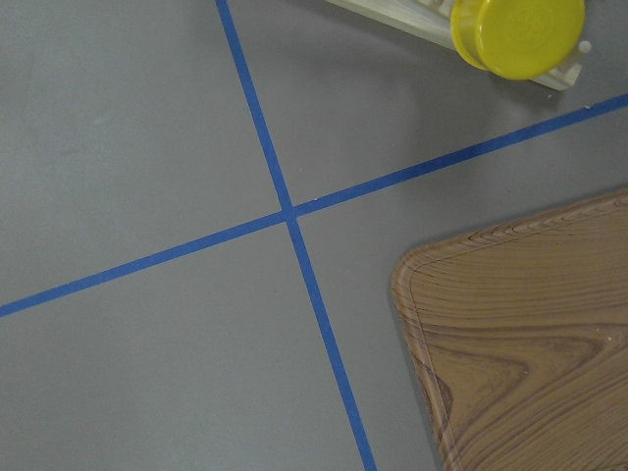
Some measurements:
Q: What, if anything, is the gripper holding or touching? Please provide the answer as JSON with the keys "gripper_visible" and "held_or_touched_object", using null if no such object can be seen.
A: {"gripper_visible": false, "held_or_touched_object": null}
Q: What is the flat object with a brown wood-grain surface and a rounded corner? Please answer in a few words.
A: A wood-grain tray or board.
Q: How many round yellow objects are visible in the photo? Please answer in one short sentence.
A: There is one round yellow object visible.
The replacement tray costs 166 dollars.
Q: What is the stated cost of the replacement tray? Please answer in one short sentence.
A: The replacement tray costs 166 dollars.
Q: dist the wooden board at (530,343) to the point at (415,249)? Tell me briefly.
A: Close to 11.7 cm.
